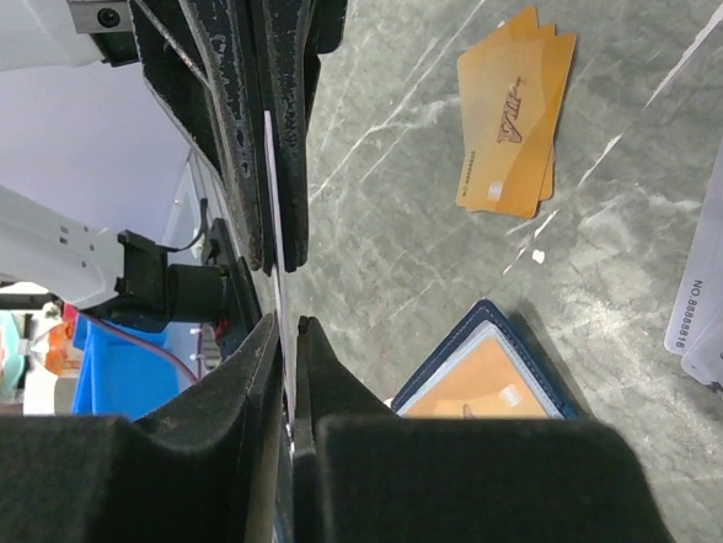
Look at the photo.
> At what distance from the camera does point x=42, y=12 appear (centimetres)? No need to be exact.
21 centimetres
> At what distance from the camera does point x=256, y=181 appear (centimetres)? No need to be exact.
10 centimetres
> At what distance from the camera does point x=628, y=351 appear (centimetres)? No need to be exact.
22 centimetres
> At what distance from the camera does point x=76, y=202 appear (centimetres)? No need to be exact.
76 centimetres
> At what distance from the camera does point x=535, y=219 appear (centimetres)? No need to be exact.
26 centimetres
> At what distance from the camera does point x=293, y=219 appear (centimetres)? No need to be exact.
11 centimetres
